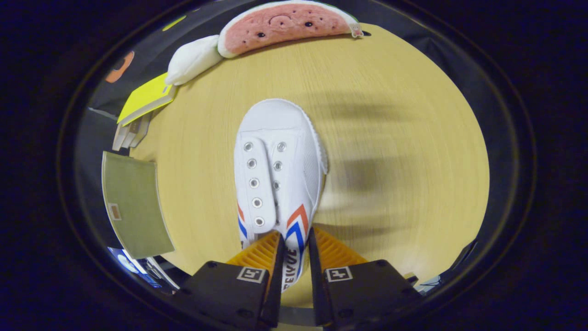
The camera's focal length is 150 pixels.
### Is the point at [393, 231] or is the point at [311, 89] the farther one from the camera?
point at [311, 89]

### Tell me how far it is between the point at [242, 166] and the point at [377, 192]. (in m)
0.130

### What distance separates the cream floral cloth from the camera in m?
Not in this picture

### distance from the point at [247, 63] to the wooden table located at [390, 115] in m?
0.280

